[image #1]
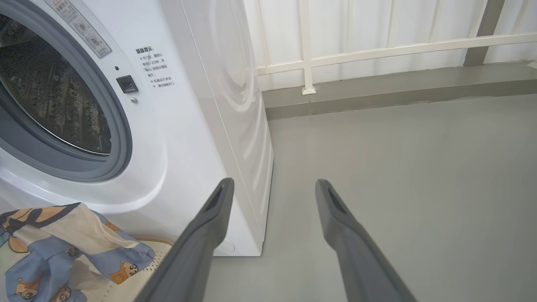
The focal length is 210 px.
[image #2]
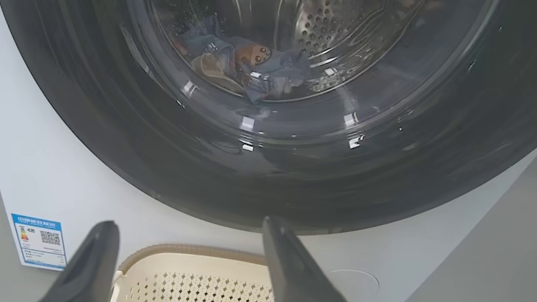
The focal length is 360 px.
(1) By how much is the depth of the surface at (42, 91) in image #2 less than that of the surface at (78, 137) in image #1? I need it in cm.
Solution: 17.1 cm.
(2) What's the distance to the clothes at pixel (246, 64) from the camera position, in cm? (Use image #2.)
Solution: 38.5 cm.
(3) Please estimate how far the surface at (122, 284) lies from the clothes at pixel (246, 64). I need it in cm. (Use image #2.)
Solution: 28.4 cm.
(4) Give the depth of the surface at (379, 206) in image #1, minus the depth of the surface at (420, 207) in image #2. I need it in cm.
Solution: 16.2 cm.
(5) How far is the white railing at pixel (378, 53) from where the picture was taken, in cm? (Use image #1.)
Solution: 88.3 cm.
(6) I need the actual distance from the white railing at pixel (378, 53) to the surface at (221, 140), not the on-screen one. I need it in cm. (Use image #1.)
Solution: 89.7 cm.
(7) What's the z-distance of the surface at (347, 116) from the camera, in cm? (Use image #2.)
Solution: 37.5 cm.
